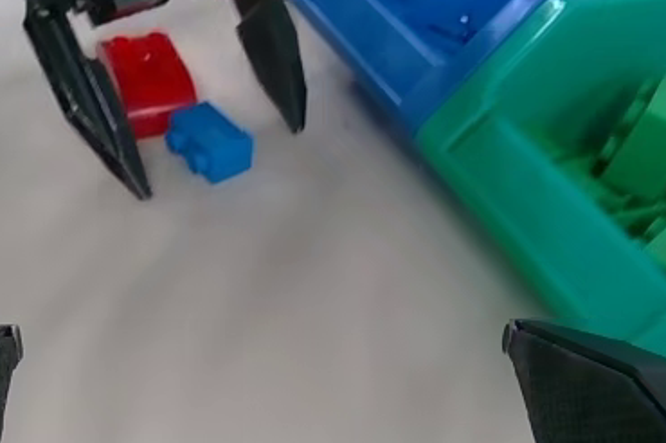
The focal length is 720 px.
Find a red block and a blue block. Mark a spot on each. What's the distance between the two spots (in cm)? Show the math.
Red block: pixel (153, 81), depth ≈ 29.7 cm
Blue block: pixel (216, 150), depth ≈ 27.2 cm
Gap across the image ≈ 4.3 cm
Depth gap = 29.7 - 27.2 = 2.5 cm
Distance = sqrt(gap across the image^2 + depth gap^2) = sqrt(4.3^2 + 2.5^2) = 5.0 cm
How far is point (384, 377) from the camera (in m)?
0.220
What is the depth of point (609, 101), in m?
0.264
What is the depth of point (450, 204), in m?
0.275
